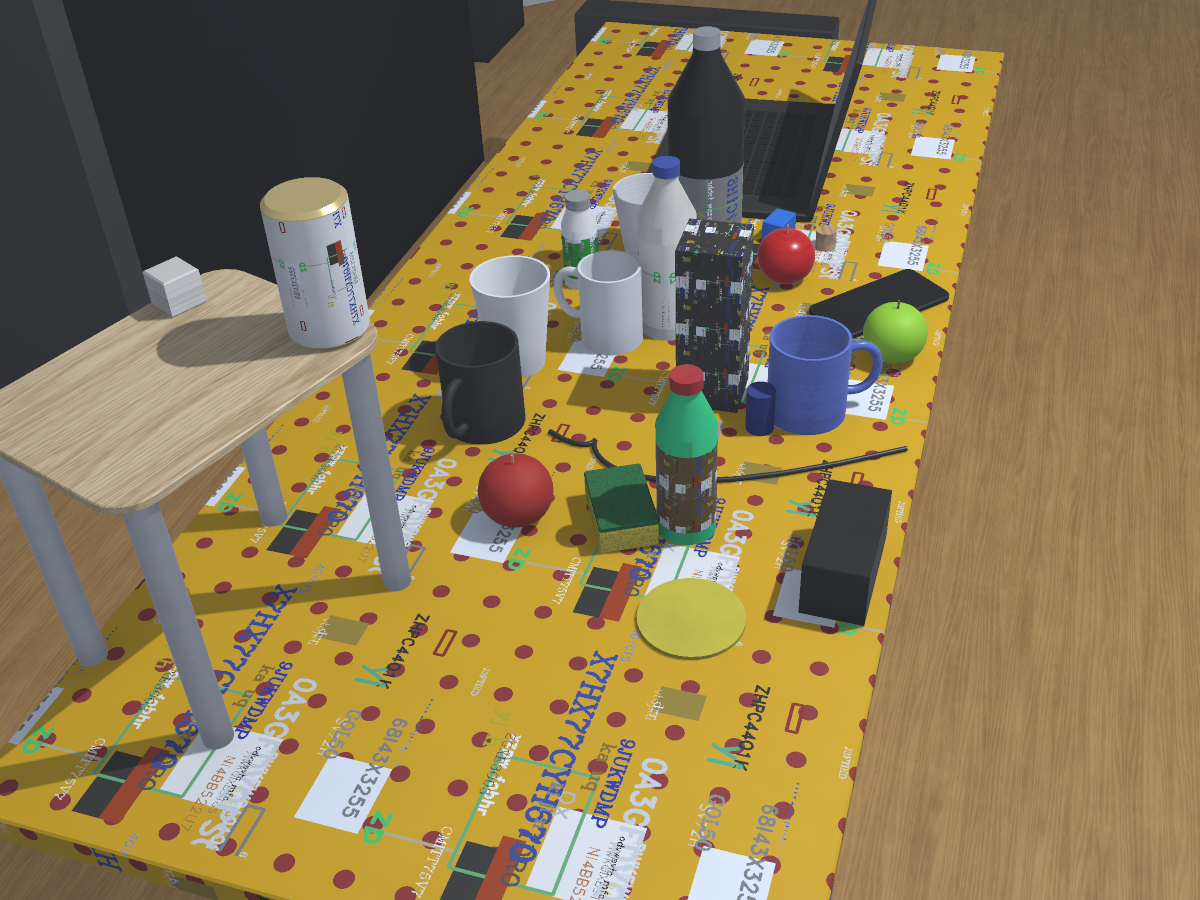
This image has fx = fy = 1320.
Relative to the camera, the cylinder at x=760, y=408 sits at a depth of 4.5 ft.
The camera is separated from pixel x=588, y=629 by 3.9 ft.
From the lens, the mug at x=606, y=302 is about 4.8 ft away.
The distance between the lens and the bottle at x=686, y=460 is 3.9 ft.
